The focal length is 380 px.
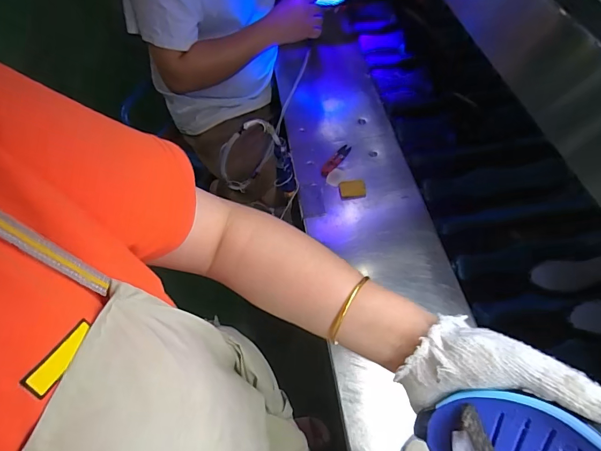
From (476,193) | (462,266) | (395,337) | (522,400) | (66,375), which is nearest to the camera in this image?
(66,375)

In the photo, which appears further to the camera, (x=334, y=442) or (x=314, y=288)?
(x=334, y=442)

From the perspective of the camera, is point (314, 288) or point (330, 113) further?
point (330, 113)

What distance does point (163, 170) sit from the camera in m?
0.275

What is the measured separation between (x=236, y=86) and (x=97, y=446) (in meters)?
0.950

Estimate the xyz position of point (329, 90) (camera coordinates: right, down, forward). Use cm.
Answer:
(7.7, -34.8, 99.0)

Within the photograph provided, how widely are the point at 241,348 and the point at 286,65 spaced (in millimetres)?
856

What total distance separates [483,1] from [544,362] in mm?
860

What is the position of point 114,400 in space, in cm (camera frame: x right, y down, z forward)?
(-8.2, 7.8, 17.4)

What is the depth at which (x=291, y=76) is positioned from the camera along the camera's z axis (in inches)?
41.11

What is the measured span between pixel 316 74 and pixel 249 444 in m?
0.914

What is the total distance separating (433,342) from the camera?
26.4 cm

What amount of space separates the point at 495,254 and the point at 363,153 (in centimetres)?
33.5

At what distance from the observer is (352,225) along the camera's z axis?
0.736 meters

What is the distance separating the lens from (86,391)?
0.167 m

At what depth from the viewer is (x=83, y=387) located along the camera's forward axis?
0.167 metres

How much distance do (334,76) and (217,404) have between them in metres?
0.933

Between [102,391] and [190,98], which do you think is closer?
[102,391]

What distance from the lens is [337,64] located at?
101.6cm

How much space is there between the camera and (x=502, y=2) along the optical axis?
0.786 m

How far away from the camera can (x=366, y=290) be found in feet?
0.988

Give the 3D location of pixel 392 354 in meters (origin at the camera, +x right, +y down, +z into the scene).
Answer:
(0.070, 0.097, 0.287)

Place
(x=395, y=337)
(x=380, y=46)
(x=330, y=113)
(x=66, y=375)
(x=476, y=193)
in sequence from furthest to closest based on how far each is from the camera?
1. (x=380, y=46)
2. (x=330, y=113)
3. (x=476, y=193)
4. (x=395, y=337)
5. (x=66, y=375)
